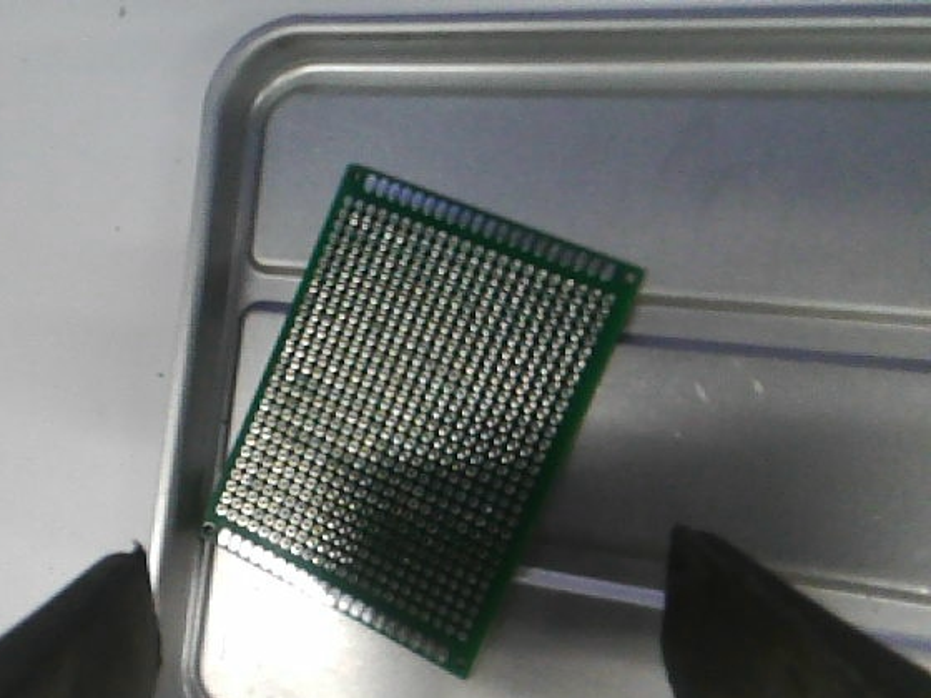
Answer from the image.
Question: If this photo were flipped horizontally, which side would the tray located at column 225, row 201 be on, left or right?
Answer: Right

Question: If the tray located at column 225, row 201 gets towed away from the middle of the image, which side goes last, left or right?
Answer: Right

